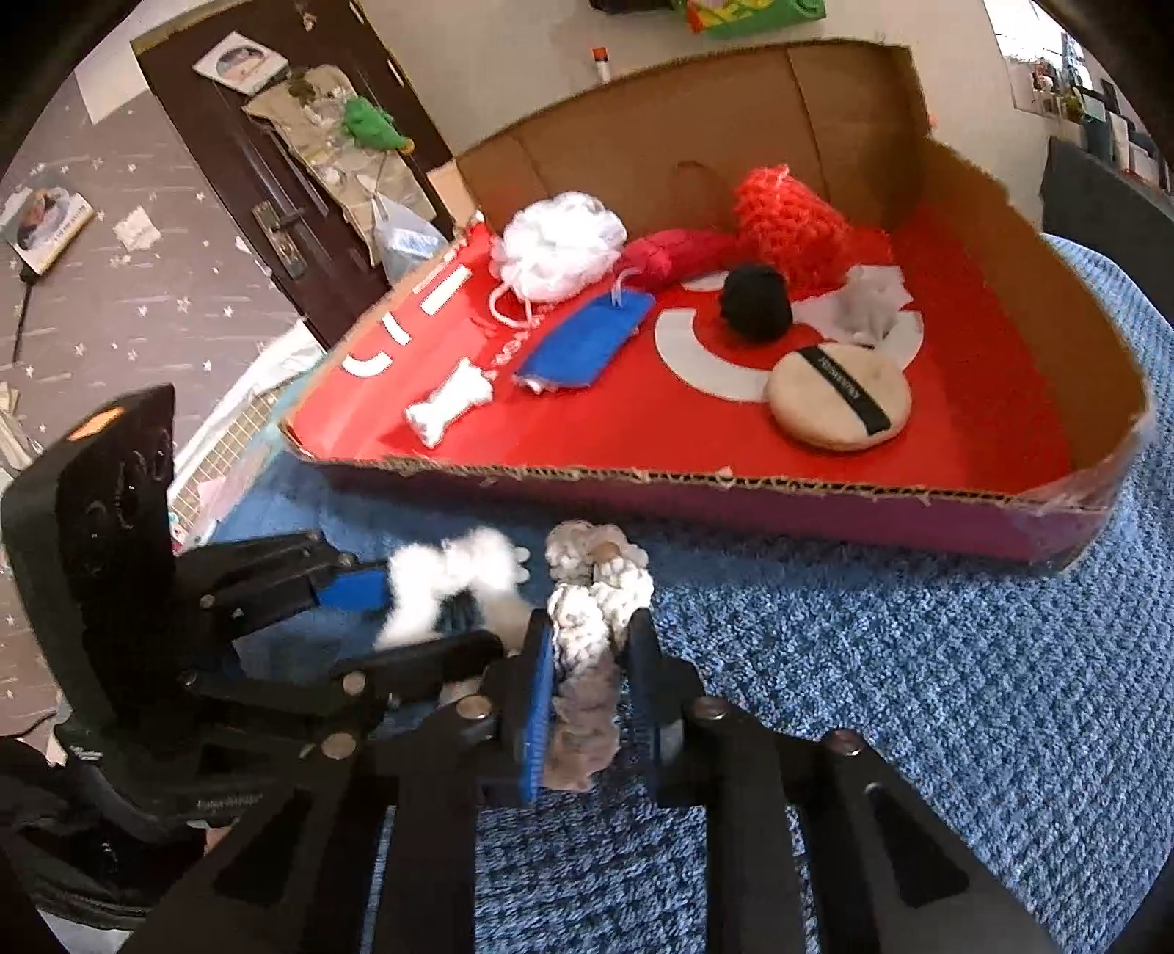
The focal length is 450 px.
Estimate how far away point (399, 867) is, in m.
0.04
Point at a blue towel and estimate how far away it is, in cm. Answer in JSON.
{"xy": [916, 696], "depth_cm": 8.3}
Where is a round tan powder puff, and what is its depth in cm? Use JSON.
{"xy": [837, 400], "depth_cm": 13.1}
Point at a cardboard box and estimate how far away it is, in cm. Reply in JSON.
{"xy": [734, 483], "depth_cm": 9.4}
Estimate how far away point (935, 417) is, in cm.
12.2
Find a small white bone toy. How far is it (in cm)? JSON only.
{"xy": [447, 404], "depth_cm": 22.7}
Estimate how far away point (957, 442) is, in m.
0.11
